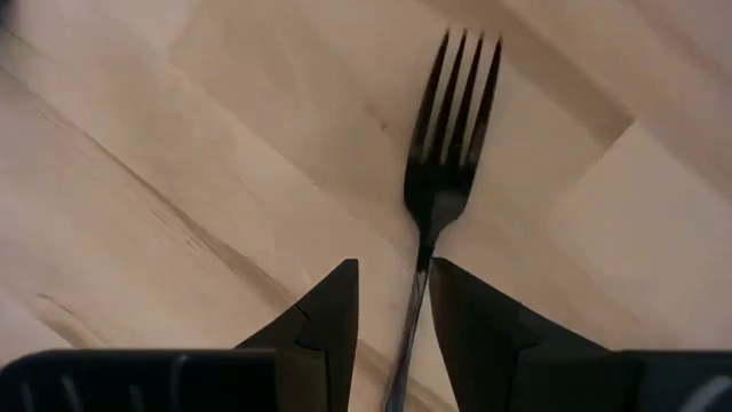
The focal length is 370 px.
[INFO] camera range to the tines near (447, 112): 13.4 cm
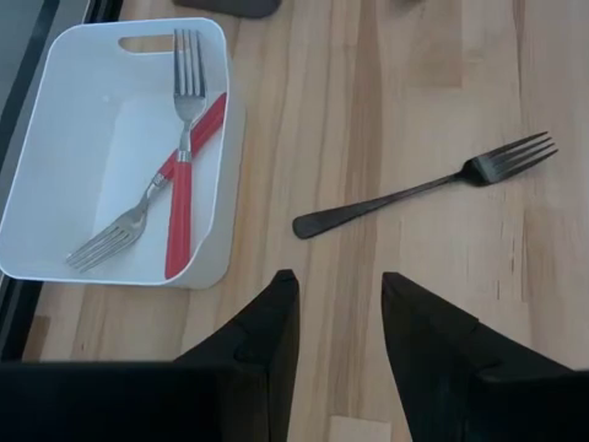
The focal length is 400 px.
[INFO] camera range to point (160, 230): 33.1 cm
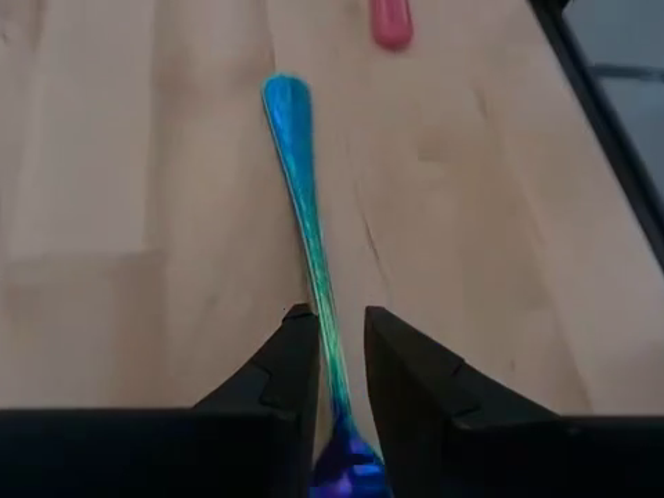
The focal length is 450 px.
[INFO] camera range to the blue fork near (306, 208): 16.0 cm
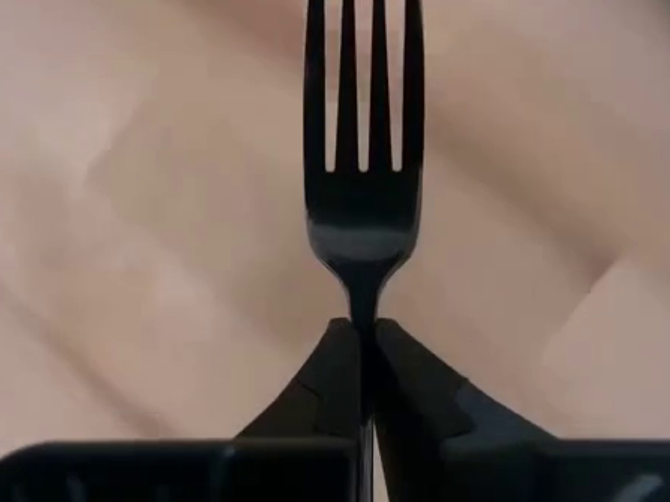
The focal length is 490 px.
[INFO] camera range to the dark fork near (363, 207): 10.2 cm
